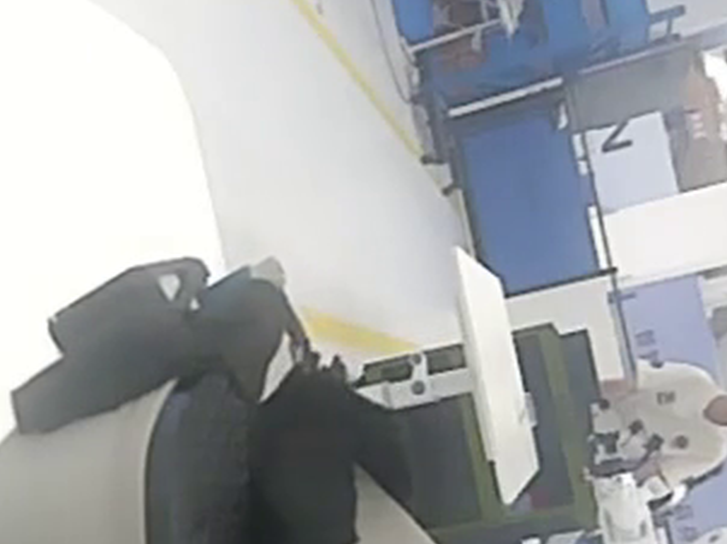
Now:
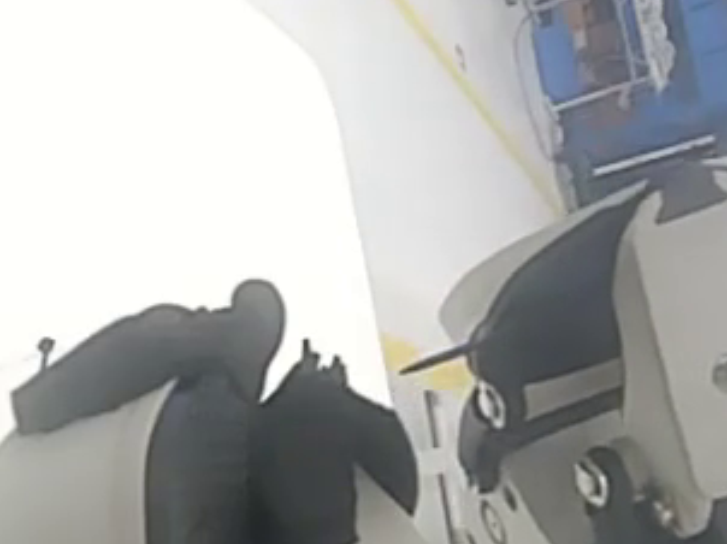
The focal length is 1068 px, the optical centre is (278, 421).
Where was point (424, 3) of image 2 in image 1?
out of view
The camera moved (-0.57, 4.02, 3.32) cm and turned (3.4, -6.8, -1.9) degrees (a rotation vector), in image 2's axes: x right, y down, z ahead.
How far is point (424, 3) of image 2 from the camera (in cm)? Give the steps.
In image 1: out of view, so can't triangulate
Estimated depth ≈ 421.2 cm
